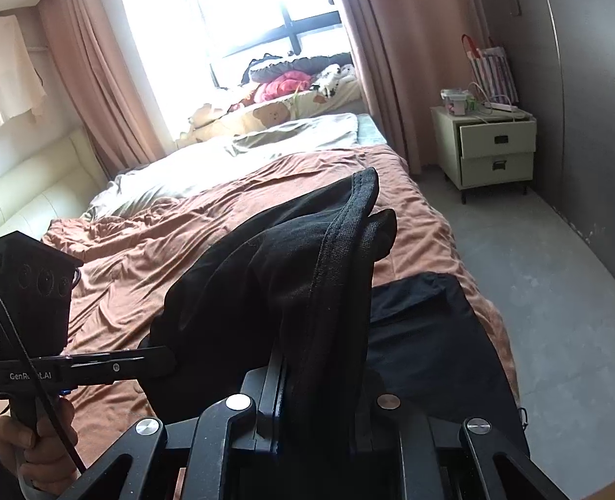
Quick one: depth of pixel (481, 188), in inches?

~58.3 in.

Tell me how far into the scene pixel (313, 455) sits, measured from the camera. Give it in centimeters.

~8.1 cm.

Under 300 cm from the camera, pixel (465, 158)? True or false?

True.

